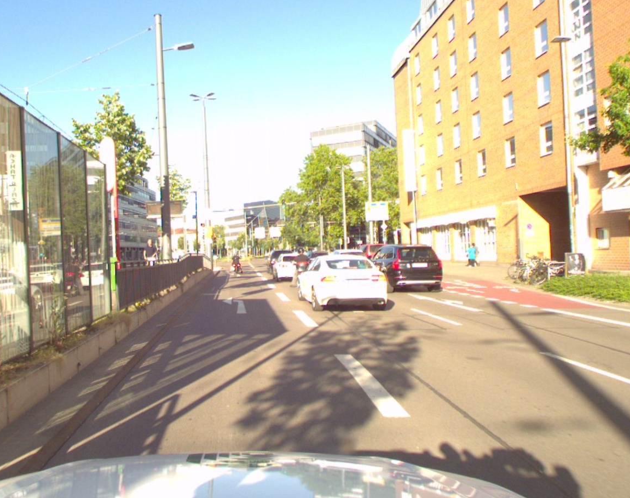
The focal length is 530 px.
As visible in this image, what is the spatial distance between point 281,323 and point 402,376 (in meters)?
4.99

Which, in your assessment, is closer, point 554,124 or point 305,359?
point 305,359

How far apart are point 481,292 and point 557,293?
89.0 inches

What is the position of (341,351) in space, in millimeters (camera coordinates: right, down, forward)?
(322, 1560, 8318)

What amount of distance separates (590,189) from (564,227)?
5943 mm

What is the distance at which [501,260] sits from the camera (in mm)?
37639

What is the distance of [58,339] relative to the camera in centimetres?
574

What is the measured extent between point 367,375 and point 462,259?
127ft

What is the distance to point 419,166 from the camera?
5200 centimetres

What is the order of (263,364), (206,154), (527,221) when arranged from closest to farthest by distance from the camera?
(263,364), (527,221), (206,154)

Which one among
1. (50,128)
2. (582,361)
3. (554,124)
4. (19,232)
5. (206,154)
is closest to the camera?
(19,232)

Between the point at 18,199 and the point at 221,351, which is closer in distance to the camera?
the point at 18,199

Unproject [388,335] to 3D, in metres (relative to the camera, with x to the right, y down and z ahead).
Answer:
(1.23, 1.55, 10.06)

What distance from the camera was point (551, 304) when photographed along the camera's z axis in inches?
621

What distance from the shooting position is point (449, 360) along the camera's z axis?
7880mm

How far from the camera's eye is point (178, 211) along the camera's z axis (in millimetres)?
23430

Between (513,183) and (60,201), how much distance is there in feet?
109

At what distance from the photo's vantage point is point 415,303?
1614 centimetres

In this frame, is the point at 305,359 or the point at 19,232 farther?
the point at 305,359

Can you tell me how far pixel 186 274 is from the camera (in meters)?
21.4

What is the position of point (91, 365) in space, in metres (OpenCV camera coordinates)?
(-2.85, 1.46, 6.33)

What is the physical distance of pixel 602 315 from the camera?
13.3 m

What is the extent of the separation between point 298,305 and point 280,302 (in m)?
1.22
